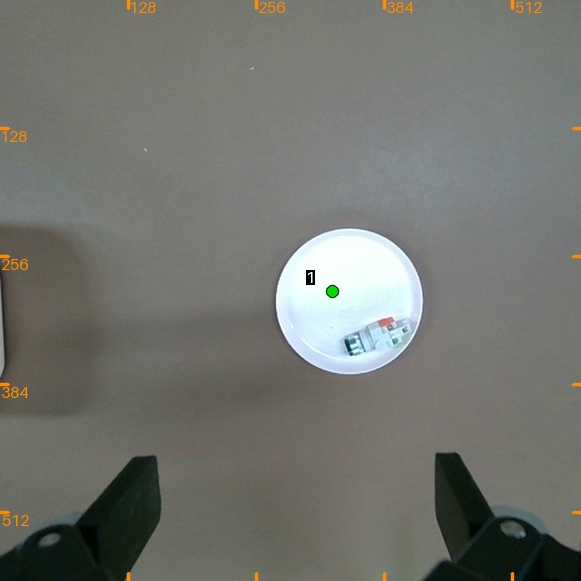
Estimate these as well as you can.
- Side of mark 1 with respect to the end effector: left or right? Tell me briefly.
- For mark 1, it's right.
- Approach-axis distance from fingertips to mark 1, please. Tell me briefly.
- Around 17.4 inches forward.
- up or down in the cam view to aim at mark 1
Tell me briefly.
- It has to go up to point at mark 1.
